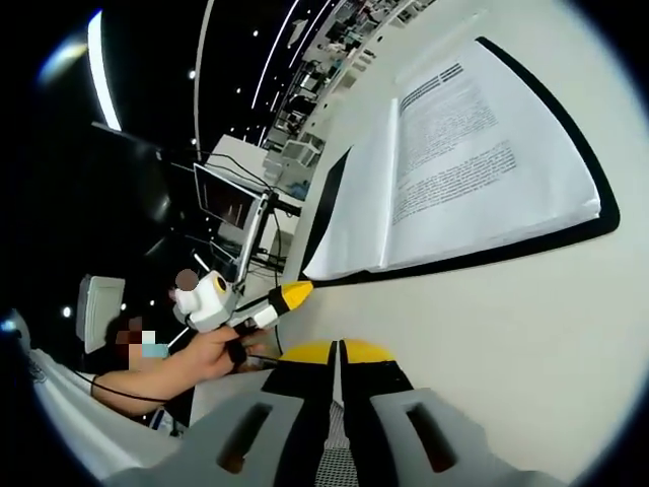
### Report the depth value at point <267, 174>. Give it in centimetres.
395.4

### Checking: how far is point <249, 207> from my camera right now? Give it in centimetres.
64.5

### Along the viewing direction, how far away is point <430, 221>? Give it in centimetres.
15.8

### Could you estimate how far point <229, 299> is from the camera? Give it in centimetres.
28.7

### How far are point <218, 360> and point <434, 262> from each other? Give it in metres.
0.324

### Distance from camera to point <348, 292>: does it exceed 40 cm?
no

